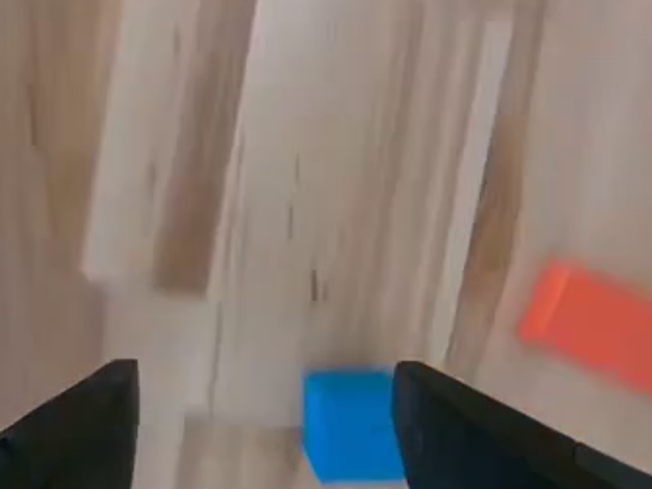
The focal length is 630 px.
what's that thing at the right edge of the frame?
It's an orange-red rectangular block, partly cut off by the frame.

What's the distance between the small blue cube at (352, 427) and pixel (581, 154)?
roughly 4.9 inches

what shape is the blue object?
roughly a cube

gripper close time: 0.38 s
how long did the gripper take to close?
0.38 s

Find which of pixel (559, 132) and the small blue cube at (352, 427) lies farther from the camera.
pixel (559, 132)

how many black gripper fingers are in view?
two

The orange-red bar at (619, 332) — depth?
roughly 9.2 inches

